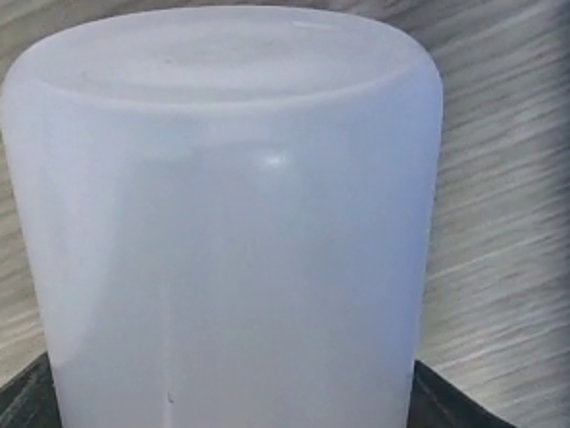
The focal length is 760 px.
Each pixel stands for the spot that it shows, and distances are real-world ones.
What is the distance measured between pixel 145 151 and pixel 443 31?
0.072 meters

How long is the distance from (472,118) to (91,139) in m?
0.081

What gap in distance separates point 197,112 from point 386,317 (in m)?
0.037

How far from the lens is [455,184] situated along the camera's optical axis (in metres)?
0.146

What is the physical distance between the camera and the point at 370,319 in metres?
0.096

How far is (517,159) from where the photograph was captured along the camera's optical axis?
14.5cm

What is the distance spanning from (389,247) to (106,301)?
0.035 m

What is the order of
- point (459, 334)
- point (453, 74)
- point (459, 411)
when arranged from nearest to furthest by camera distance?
point (459, 411) < point (453, 74) < point (459, 334)

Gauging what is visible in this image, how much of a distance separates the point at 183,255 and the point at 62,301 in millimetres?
21

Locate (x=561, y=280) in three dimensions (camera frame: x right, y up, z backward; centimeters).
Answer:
(5.7, -1.4, -15.7)

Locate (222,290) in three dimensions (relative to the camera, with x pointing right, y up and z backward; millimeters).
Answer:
(-7, -9, -87)

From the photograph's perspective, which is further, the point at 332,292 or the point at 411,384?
the point at 411,384

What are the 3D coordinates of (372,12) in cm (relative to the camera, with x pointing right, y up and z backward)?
(1.5, 3.4, -13.2)

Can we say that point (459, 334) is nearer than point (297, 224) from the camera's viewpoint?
No

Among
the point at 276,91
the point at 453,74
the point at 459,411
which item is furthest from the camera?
the point at 453,74

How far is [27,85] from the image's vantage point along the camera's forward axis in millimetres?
89

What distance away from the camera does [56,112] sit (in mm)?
85

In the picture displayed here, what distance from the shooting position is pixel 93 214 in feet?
0.284

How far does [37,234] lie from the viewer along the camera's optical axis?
0.095 m

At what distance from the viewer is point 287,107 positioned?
0.266 ft

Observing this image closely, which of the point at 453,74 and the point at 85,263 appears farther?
the point at 453,74

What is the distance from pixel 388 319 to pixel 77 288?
0.130 feet

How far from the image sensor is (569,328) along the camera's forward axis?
0.534 feet
